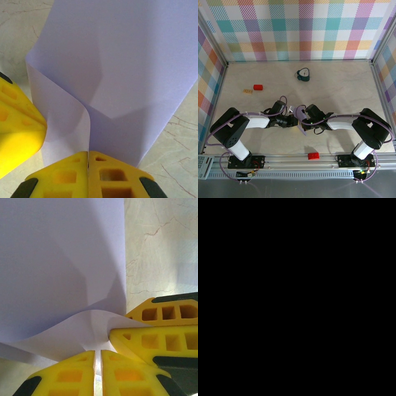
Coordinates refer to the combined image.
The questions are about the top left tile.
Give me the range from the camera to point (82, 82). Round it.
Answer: 4 in.
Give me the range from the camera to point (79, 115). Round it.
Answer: 4 in.
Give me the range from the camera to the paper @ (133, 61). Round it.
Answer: 3 in.
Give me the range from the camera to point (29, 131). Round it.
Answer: 3 in.
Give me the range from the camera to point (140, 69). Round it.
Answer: 3 in.
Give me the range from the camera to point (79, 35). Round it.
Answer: 4 in.
